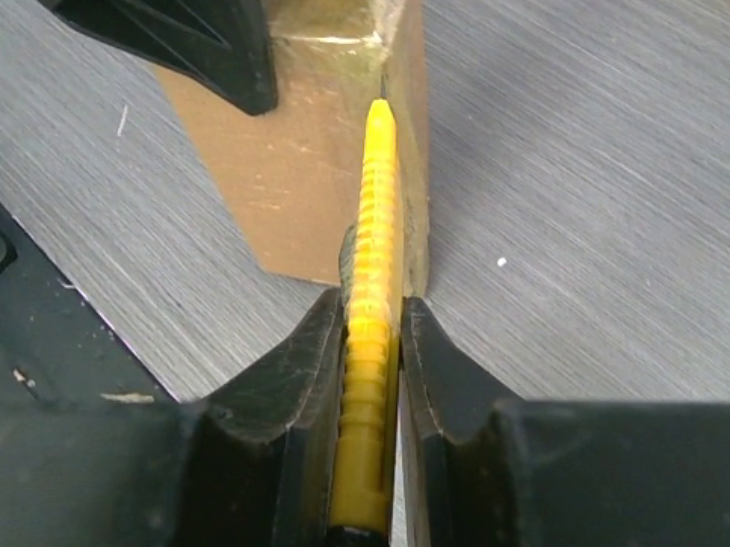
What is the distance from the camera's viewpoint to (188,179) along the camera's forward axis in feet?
1.297

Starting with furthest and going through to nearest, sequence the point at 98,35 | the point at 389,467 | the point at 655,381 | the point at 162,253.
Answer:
the point at 162,253 → the point at 655,381 → the point at 98,35 → the point at 389,467

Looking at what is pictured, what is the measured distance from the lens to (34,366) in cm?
38.2

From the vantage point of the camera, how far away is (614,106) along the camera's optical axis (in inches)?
13.90

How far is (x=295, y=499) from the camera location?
5.9 cm

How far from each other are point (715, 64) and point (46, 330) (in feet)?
1.487

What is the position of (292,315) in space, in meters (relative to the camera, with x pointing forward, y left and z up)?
(0.361, 0.043, -0.025)

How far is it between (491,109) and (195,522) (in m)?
0.360

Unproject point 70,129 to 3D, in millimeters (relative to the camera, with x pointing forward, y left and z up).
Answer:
(423, 211, 104)

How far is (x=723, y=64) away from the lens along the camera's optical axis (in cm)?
34.6

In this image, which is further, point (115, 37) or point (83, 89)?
point (83, 89)

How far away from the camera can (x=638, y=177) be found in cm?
34.0

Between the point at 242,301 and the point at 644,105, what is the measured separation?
0.274 m

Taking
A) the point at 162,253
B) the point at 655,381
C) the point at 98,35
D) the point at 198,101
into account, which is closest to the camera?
the point at 98,35

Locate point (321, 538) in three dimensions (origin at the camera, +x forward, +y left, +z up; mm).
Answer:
(86, 6, -38)

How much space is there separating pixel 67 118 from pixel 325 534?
0.421 meters

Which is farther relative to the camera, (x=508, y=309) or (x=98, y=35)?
(x=508, y=309)

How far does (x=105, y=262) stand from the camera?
0.393m

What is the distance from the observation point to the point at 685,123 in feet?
1.124

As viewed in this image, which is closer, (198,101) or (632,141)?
(198,101)

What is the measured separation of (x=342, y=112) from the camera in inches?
8.28

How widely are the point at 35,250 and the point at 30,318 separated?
0.153ft
